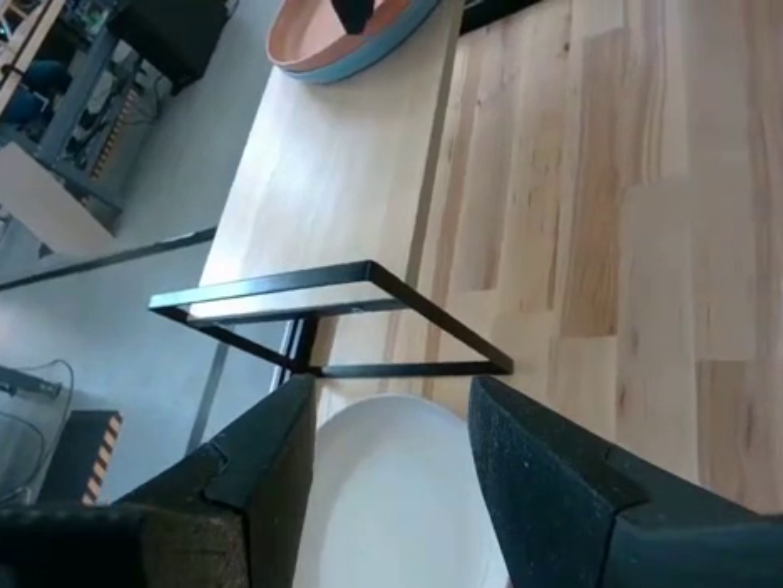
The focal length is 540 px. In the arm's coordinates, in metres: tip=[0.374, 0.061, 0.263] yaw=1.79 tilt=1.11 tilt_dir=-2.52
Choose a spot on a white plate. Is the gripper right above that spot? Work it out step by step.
White plate: pixel (400, 545)
Going straight down, the gripper lands at: (684, 578)
Error right in the picture ≈ -0.173 m
Error up in the picture ≈ 0.038 m
Picture right, in the arm's axes = (cos(yaw), sin(yaw)) = (cos(1.79), sin(1.79)) = (-0.217, 0.976)
Picture up, in the arm's axes = (-sin(yaw), cos(yaw)) = (-0.976, -0.217)
Move = error right * picture right + error up * picture up = -0.173 * (-0.217, 0.976) + 0.038 * (-0.976, -0.217) = (0.000, -0.177) m
Target = tip + move = (0.374, 0.061) + (0.000, -0.177) = (0.374, -0.116) m
Distance to move = sqrt(0.000^2 + (-0.177)^2) = 0.177 m
Lined up (within 0.02 m)? 0.177 >= 0.02, so no
